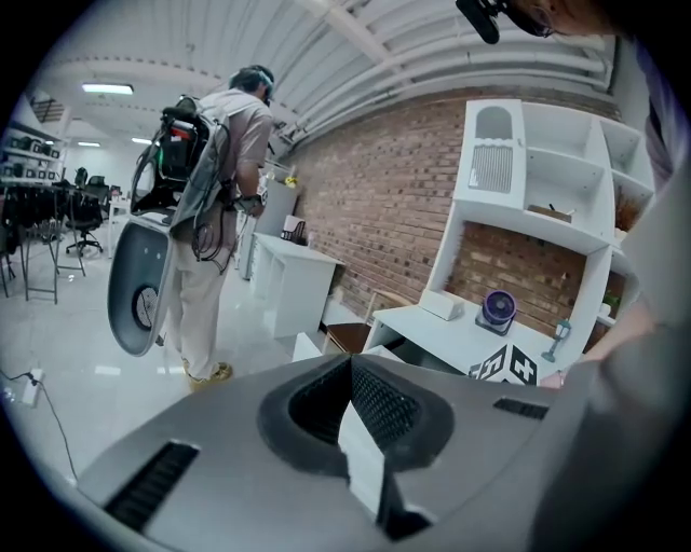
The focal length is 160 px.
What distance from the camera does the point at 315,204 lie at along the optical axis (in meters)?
1.946

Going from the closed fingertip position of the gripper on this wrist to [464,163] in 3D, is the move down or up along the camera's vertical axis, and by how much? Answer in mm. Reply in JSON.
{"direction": "up", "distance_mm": 563}

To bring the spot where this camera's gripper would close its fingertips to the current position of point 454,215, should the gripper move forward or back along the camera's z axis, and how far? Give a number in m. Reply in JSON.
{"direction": "forward", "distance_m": 0.530}

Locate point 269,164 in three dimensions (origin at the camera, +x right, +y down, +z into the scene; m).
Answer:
(-1.164, -1.636, 2.022)

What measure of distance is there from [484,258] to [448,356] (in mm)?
737

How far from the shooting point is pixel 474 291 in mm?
776

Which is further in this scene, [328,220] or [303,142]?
[303,142]

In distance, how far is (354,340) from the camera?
887 millimetres

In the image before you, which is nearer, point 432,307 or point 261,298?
point 432,307

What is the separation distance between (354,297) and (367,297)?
0.137 meters

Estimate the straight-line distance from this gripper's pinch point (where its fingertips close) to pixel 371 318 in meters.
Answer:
1.162

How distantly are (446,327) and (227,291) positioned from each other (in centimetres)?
209.2

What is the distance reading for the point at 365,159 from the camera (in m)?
1.418

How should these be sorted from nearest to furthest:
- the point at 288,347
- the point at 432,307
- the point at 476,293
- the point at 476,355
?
1. the point at 476,355
2. the point at 432,307
3. the point at 476,293
4. the point at 288,347

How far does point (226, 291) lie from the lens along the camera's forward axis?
5.388 ft

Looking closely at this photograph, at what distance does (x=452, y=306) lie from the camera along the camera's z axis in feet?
1.831

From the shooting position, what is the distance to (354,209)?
147.1 centimetres

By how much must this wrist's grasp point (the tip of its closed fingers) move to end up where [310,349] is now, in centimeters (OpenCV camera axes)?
(-7.4, 8.1, 15.8)

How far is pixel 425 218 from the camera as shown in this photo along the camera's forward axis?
100.5 cm

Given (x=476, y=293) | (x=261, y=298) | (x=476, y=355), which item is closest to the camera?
(x=476, y=355)

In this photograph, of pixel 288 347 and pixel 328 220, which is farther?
pixel 328 220

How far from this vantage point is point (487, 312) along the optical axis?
58.1 centimetres

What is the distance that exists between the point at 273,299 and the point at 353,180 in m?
1.384

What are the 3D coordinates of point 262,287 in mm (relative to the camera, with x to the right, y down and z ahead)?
(-987, 156, 1771)

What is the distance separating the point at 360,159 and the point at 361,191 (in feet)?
1.340

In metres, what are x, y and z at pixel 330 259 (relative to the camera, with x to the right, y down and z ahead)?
(-0.151, -0.133, 1.461)

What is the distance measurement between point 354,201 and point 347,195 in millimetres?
143
